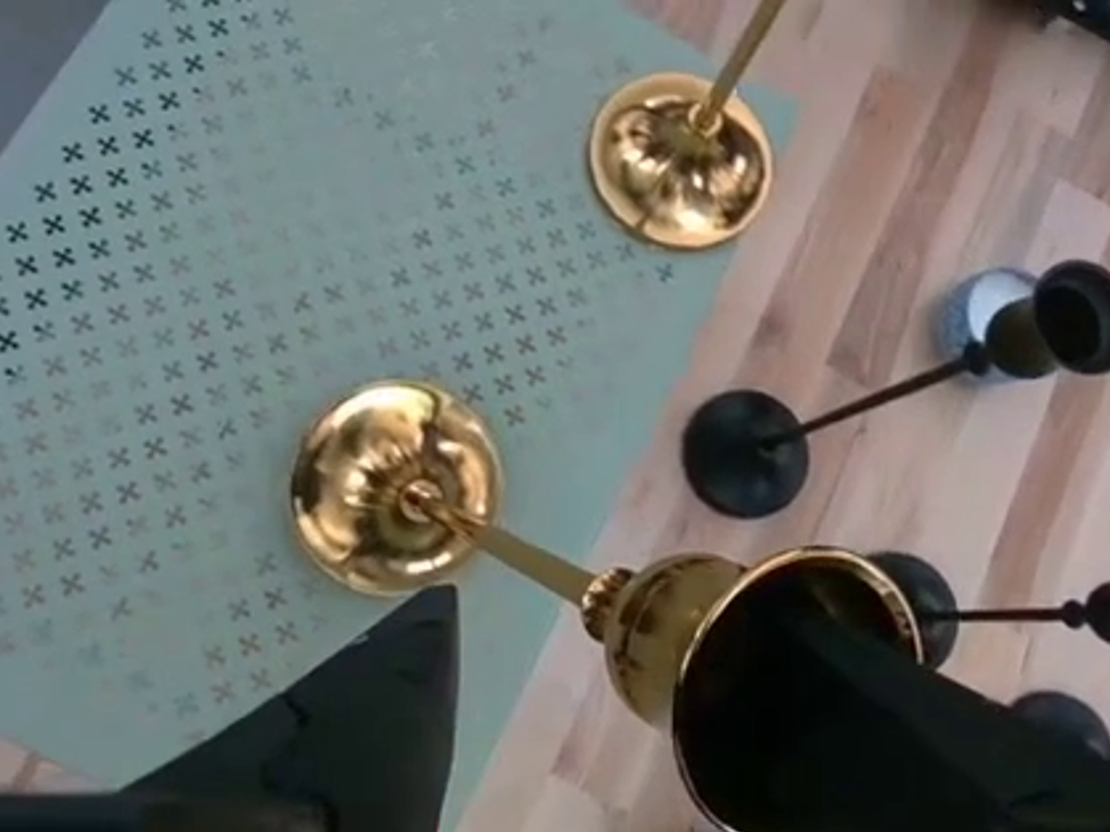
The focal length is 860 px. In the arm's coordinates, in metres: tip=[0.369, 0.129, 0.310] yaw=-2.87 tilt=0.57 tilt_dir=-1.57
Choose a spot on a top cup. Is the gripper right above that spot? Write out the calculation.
Top cup: pixel (753, 692)
Where the gripper would land: (471, 633)
Gap right in the image ≈ 0.013 m
Gap up in the image ≈ -0.008 m
Image right, in the arm's axes = (cos(yaw), sin(yaw)) = (cos(-2.87), sin(-2.87)) = (-0.963, -0.268)
Image up, in the arm's axes = (-sin(yaw), cos(yaw)) = (0.268, -0.963)
Move = gap right * image right + gap up * image up = 0.013 * (-0.963, -0.268) + (-0.008) * (0.268, -0.963) = (-0.015, 0.004) m
New position = tip + move = (0.369, 0.129) + (-0.015, 0.004) = (0.354, 0.133) m
Distance to move = sqrt((-0.015)^2 + 0.004^2) = 0.016 m
Lined up (within 0.02 m)? 0.016 < 0.02, so yes
